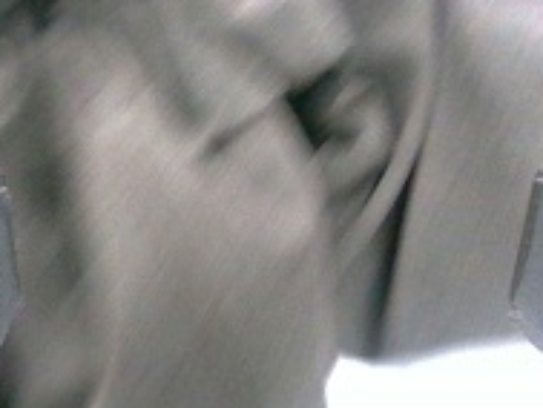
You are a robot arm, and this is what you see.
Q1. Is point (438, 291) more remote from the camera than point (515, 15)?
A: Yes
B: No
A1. B

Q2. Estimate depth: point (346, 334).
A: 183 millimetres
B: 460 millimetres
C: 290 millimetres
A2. A

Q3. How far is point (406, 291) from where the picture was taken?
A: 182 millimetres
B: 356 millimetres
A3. A

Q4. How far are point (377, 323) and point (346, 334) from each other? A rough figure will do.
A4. 10 millimetres.

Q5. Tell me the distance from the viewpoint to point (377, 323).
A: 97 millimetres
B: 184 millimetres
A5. B

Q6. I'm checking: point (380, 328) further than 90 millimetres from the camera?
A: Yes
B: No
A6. A

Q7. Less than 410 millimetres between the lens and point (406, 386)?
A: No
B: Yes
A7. B

